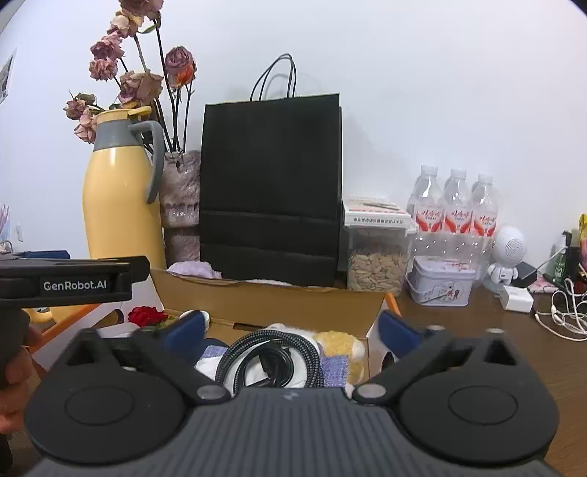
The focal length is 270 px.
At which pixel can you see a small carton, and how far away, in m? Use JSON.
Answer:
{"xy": [378, 215], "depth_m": 0.370}

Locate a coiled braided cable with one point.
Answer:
(264,358)

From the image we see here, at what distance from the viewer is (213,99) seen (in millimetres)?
523

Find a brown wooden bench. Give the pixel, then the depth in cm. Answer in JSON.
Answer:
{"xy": [477, 330], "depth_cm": 32.3}

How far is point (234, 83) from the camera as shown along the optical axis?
50.5 cm

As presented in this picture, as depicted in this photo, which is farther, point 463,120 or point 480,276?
point 480,276

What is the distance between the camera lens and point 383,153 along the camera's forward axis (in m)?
0.487

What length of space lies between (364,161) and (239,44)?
378mm

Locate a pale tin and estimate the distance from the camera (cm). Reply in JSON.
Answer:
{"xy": [440, 284], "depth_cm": 39.1}

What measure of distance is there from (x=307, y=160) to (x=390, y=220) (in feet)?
0.510

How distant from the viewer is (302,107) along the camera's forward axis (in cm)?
39.3

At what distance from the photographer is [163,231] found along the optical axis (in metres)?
0.494

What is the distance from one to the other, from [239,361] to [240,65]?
56.3 centimetres

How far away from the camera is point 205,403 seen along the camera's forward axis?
0.051 m

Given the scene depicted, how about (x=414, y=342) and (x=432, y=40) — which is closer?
(x=414, y=342)

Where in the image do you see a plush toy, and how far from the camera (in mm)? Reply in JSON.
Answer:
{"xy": [341, 345], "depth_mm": 226}

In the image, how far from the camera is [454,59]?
389 mm

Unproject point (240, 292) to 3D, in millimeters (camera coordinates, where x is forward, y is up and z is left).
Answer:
(334, -59, 66)

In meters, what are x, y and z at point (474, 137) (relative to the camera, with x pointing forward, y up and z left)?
(0.428, 0.216, -0.362)

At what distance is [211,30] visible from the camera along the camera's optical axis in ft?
1.553

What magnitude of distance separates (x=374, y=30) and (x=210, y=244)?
54.7cm

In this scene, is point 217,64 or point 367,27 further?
point 217,64
